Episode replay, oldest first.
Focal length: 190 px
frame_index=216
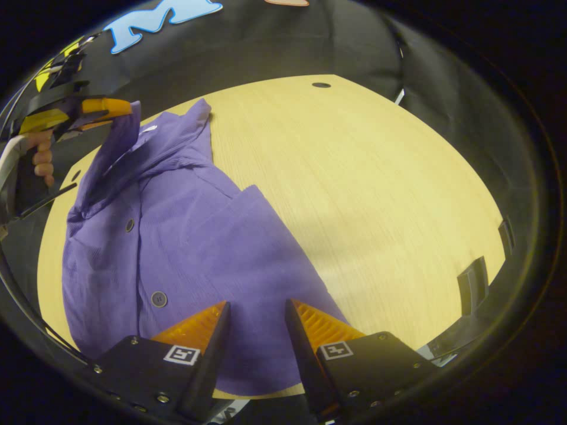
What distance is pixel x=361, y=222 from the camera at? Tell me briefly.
I'd say 17.9 cm.
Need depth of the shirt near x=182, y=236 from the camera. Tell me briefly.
Somewhere near 17.2 cm.
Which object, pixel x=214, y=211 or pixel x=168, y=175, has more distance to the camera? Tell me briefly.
pixel x=168, y=175
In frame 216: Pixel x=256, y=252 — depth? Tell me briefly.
Its depth is about 15.6 cm.
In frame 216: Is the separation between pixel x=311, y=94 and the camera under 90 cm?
yes
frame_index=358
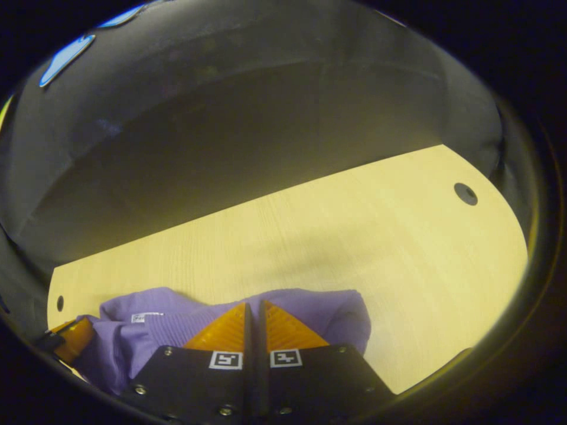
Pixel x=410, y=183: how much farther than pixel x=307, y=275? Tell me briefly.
Around 8.2 cm, I think.
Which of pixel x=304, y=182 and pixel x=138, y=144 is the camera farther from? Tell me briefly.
Pixel x=304, y=182 sits farther back.
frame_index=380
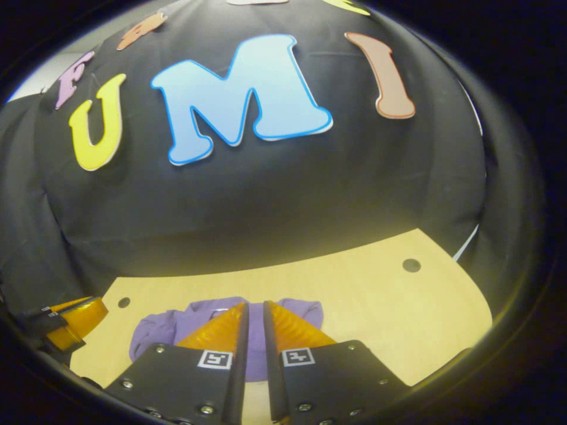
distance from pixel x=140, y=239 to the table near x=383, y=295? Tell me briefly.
Roughly 67.5 cm in a straight line.
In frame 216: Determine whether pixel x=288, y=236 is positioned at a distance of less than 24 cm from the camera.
yes
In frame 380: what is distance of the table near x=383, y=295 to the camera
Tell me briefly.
Its depth is about 35.5 cm.
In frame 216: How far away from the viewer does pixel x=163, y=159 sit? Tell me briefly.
About 23.6 cm.
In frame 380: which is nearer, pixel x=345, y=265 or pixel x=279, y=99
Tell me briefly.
That's pixel x=279, y=99.
